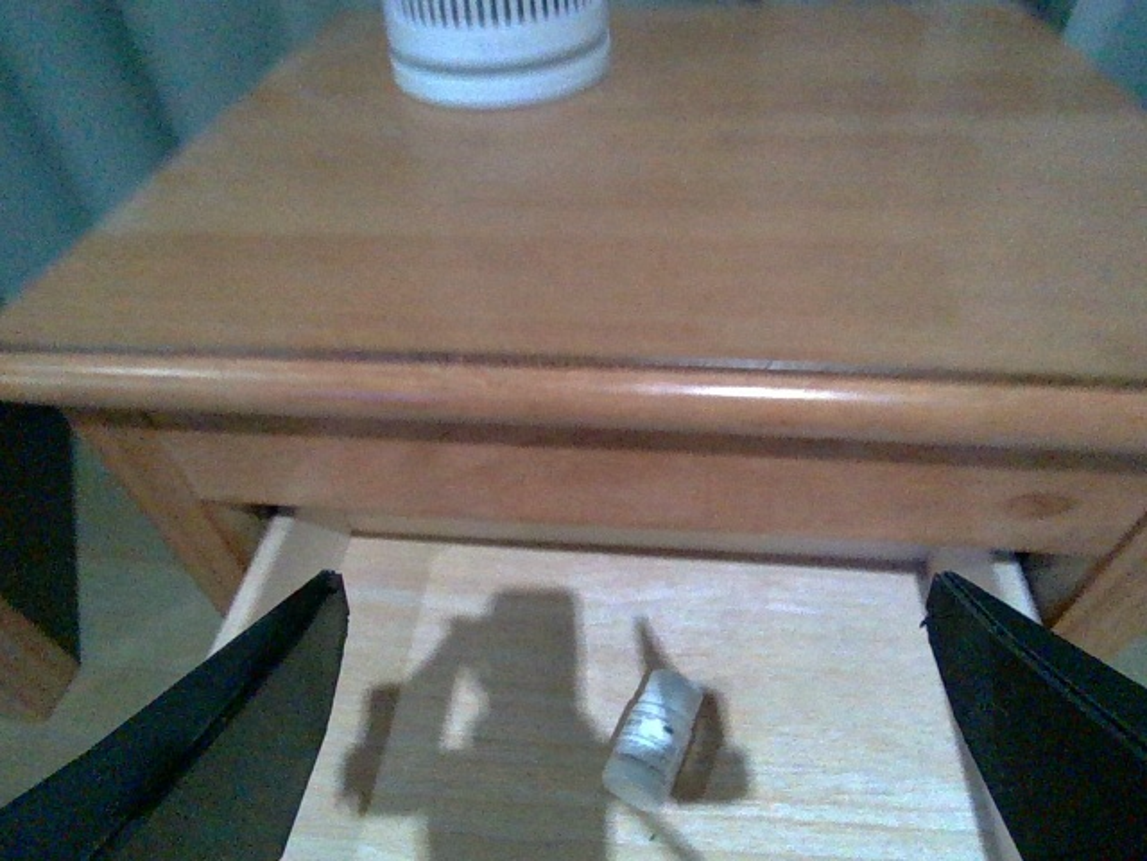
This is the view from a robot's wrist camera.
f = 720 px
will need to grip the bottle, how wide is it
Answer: 3.2 cm
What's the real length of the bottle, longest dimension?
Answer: 6.1 cm
